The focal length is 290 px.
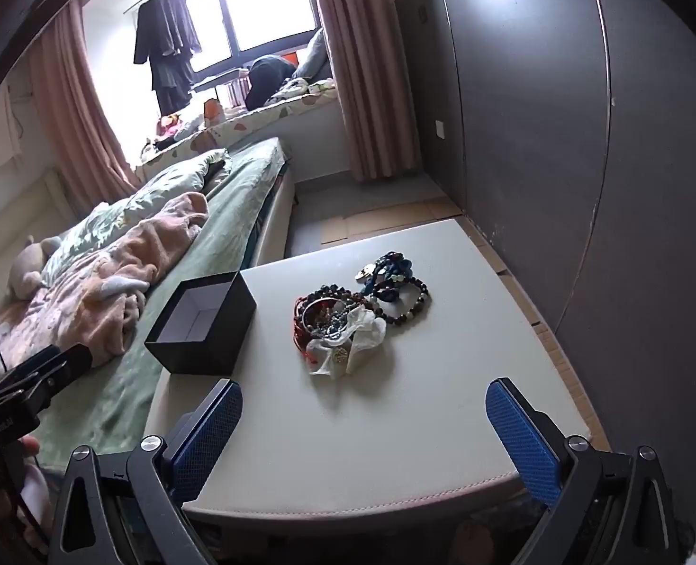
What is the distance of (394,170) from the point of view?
1.684 m

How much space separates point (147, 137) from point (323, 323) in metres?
2.621

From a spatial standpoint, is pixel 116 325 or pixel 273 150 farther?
pixel 273 150

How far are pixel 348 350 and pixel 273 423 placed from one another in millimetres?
100

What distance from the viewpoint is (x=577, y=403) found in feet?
1.654

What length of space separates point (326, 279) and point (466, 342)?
0.655 feet

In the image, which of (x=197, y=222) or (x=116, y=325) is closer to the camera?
(x=116, y=325)

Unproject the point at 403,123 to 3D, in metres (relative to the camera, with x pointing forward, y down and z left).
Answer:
(1.496, -0.928, -0.308)

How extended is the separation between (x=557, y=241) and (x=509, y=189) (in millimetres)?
266

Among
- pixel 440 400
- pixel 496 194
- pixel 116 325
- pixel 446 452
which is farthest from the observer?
pixel 496 194

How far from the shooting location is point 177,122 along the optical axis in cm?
203.3

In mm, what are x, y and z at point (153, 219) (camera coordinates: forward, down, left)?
(578, -158, 467)

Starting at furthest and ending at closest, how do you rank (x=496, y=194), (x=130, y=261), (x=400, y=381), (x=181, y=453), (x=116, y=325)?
(x=496, y=194) > (x=130, y=261) > (x=116, y=325) > (x=400, y=381) > (x=181, y=453)

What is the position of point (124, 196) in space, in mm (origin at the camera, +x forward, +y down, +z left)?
(1556, -627, 1582)

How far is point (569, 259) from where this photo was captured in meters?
0.562

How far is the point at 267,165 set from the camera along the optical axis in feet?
3.754

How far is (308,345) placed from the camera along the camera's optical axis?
0.923 feet

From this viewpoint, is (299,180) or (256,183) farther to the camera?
(299,180)

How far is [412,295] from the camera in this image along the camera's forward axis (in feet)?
1.064

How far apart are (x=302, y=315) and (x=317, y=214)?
52.78 inches

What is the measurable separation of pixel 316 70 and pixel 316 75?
33mm

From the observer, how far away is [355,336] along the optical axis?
27.2 centimetres

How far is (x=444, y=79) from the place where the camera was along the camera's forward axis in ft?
3.213
